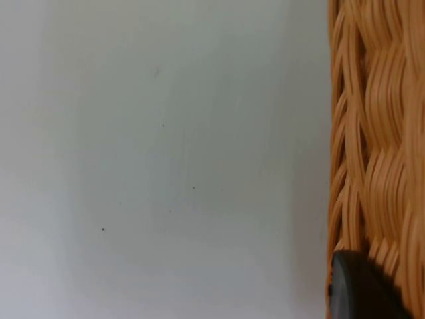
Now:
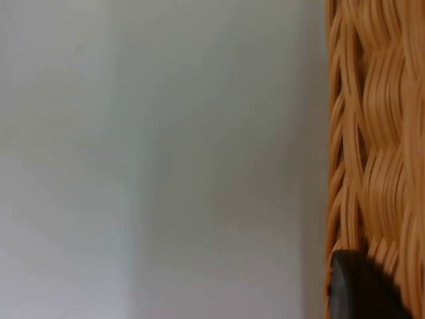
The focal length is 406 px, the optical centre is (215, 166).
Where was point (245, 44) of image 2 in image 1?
[291, 35]
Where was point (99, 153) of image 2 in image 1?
[176, 121]
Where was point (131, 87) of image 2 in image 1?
[201, 68]
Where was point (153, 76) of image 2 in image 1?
[218, 59]
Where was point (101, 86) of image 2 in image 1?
[178, 66]
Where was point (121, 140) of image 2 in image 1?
[192, 111]
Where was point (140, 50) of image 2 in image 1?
[208, 38]
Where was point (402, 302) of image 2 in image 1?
on the gripper
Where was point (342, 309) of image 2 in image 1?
on the gripper
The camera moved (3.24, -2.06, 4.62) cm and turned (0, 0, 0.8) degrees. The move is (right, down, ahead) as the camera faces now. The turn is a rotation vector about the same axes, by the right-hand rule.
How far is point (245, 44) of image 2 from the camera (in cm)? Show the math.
Same point in image 1: (291, 35)
Lens distortion: small
Corrected for the turn = (291, 35) rotated by (0, 0, -0.8) degrees = (289, 34)
Parallax in x = 289 − 245 = 44 px
Pixels from centre = 289 − 215 = 74 px
Depth = (focal length × move right − pixels from centre × move ahead) ÷ parallax = (406 × 3.24 − 74 × 4.62) ÷ 44 = (1315.44 − 341.88) ÷ 44 = 973.56 ÷ 44 = 22.1 cm
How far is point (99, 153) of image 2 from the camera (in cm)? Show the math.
Same point in image 1: (176, 121)
Lens distortion: small
Corrected for the turn = (176, 121) rotated by (0, 0, -0.8) degrees = (175, 122)
Parallax in x = 175 − 99 = 76 px
Pixels from centre = 175 − 215 = -40 px
Depth = (focal length × move right − pixels from centre × move ahead) ÷ parallax = (406 × 3.24 − (-40) × 4.62) ÷ 76 = (1315.44 − (-184.8)) ÷ 76 = 1500.24 ÷ 76 = 19.7 cm
